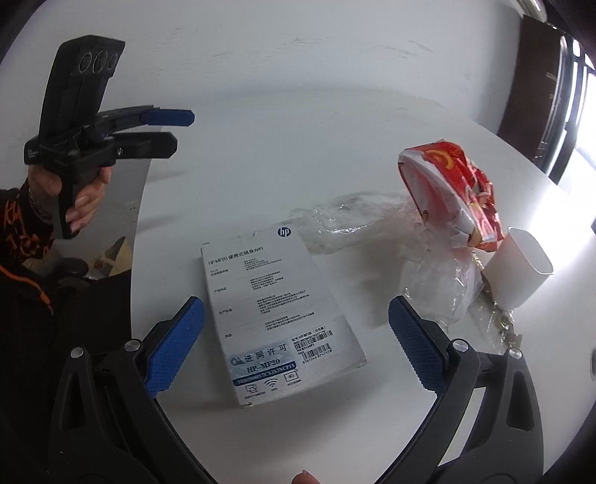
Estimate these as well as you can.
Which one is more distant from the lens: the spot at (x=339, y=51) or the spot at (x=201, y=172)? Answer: spot at (x=339, y=51)
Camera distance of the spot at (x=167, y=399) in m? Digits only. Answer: 0.111
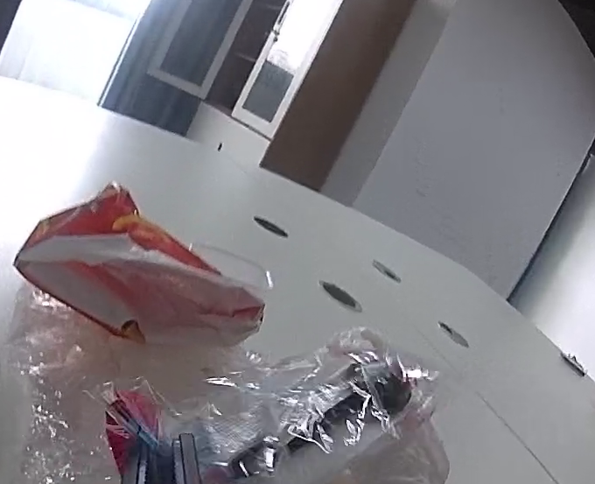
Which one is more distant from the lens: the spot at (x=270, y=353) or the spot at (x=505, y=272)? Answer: spot at (x=505, y=272)
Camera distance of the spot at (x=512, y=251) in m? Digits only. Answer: 3.508
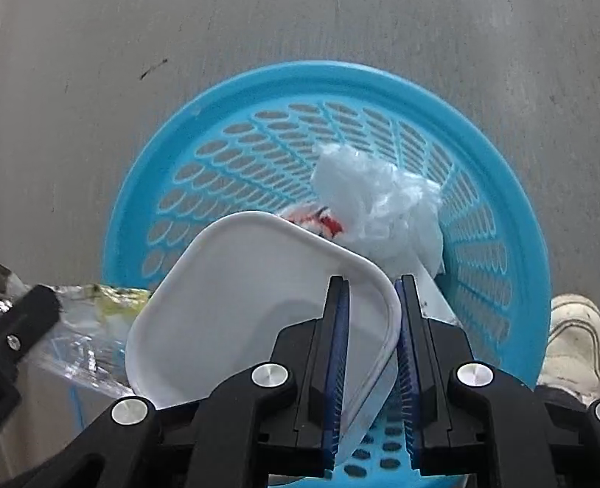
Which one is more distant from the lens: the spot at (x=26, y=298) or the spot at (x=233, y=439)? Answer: spot at (x=26, y=298)
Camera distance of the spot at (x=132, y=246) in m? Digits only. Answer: 0.293
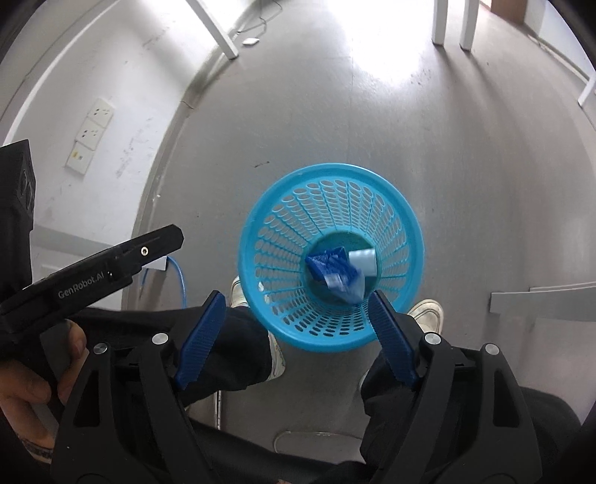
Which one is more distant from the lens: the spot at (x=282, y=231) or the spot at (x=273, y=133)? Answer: spot at (x=273, y=133)
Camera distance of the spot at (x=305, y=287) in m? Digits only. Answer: 0.539
